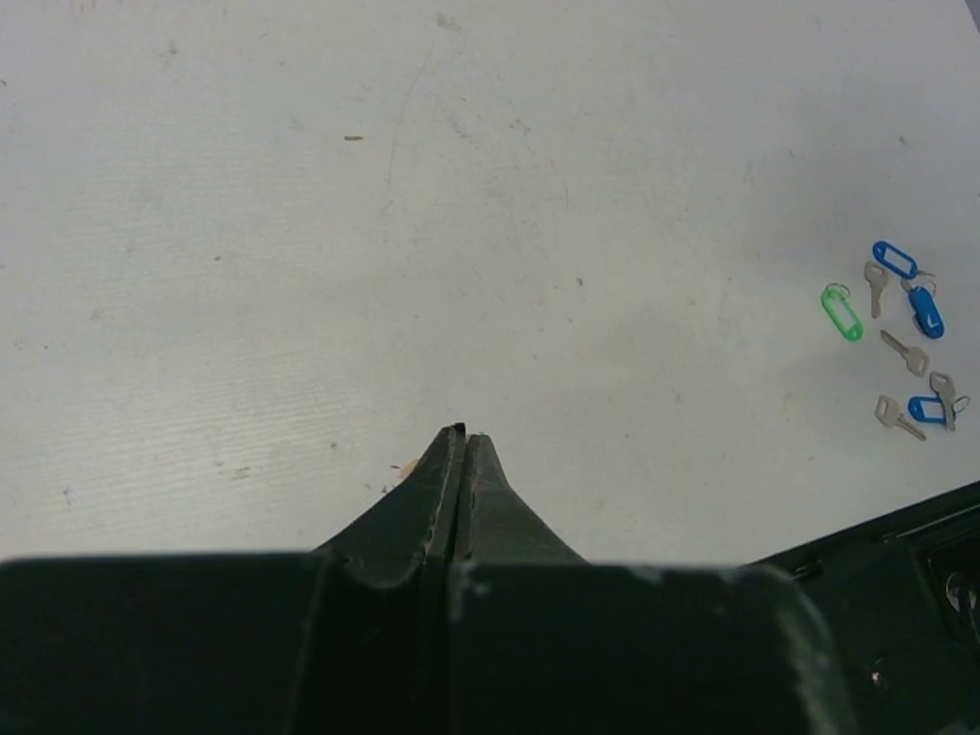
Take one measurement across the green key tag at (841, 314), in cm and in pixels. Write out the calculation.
Real size ≈ 4.9 cm
Edges: (830, 285), (852, 340)
Size in pixels = √((852 - 830)² + (340 - 285)²) = 59 px
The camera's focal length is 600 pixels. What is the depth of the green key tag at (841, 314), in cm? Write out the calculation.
Distance = focal length × real size / size in pixels = 600 × 4.9 / 59 = 49.8 cm
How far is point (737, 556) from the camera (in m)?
0.418
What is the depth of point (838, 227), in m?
0.521
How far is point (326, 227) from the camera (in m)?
0.388
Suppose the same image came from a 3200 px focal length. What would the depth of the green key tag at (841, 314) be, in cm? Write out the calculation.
Distance = focal length × real size / size in pixels = 3200 × 4.9 / 59 = 265.8 cm
